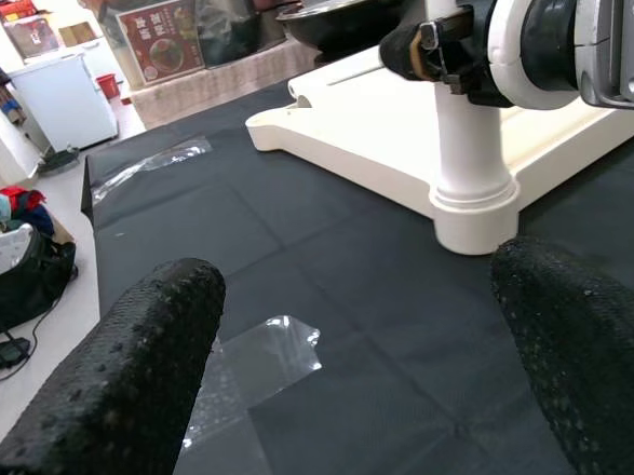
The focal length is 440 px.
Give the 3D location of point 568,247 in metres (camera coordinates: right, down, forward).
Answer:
(0.163, 0.007, 0.277)

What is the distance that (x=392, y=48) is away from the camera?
232 millimetres

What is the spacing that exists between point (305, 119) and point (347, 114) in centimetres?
4.9

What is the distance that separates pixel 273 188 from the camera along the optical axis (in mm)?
461

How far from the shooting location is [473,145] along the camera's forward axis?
25.7cm

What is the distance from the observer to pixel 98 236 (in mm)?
472

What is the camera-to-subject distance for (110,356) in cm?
6.4

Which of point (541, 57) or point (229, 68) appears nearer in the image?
point (541, 57)

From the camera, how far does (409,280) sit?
0.292 m

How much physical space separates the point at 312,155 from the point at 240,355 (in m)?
0.252

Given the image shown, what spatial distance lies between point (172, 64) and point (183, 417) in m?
1.333

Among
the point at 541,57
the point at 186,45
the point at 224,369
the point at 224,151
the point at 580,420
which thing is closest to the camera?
the point at 580,420

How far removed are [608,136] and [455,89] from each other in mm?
197

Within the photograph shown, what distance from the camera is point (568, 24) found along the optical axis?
15.8 cm

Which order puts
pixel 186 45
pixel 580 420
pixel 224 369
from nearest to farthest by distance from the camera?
pixel 580 420, pixel 224 369, pixel 186 45

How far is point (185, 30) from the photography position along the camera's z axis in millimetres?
1217

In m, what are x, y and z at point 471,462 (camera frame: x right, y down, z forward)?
(0.067, 0.097, 0.187)

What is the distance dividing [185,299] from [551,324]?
0.064 m

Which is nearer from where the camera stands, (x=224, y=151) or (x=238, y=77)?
(x=224, y=151)

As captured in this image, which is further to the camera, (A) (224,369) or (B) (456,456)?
(A) (224,369)

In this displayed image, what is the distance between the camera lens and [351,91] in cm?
53.8

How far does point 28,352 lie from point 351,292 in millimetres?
1571

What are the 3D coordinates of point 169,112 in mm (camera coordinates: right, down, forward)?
(-420, -354, 1246)
